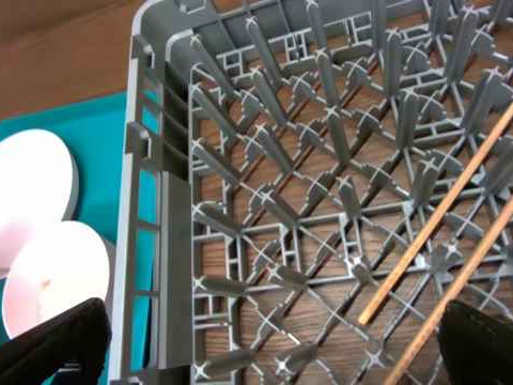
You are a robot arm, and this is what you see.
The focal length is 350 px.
Prompt: Holding the gripper in place, would the teal tray at pixel (87, 122) need a rightward shift to come in line with it? Answer yes or no.
Response: Yes.

Prompt: From the grey dish rack at pixel (196, 44), is the gripper toward the right or left edge of the image?
Response: Right.

Prompt: On the screen, to get to the teal tray at pixel (87, 122), which vertical direction does the grey dish rack at pixel (196, 44) need to take?
Response: Down.

